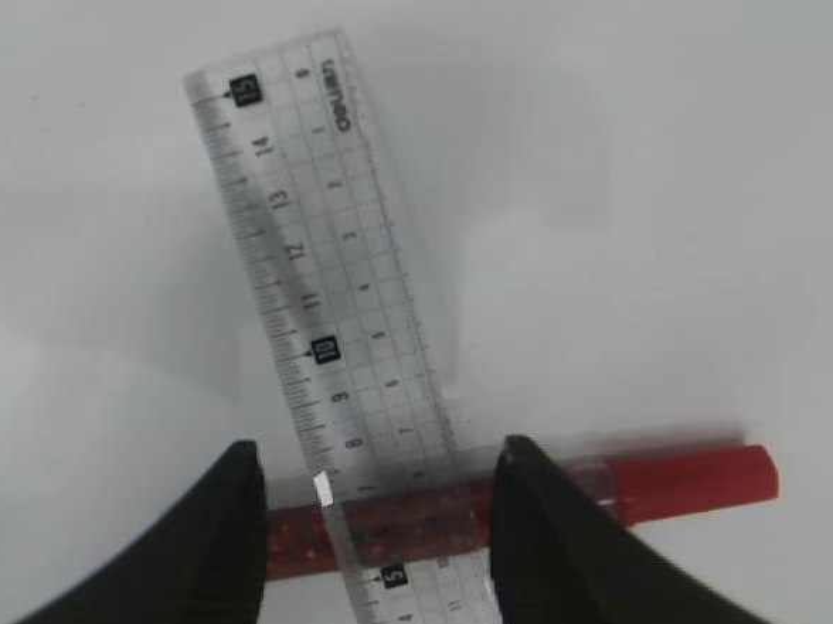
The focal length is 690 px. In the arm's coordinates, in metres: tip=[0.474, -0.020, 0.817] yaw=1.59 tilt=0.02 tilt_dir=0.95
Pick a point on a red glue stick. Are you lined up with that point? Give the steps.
Red glue stick: at (635, 481)
Where the gripper would land: (371, 390)
Offset right in the picture ≈ 0.055 m
Offset up in the picture ≈ -0.019 m
Picture right, in the arm's axes = (cos(yaw), sin(yaw)) = (cos(1.59), sin(1.59)) = (-0.019, 1.000)
Picture up, in the arm's axes = (-sin(yaw), cos(yaw)) = (-1.000, -0.019)
Move = offset right × picture right + offset up × picture up = 0.055 × (-0.019, 1.000) + (-0.019) × (-1.000, -0.019) = (0.018, 0.055) m
Target = tip + move = (0.474, -0.020) + (0.018, 0.055) = (0.492, 0.035) m
Distance to move = √(0.018² + 0.055²) = 0.058 m
Lined up (within 0.02 m)? 0.058 ≥ 0.02, so no
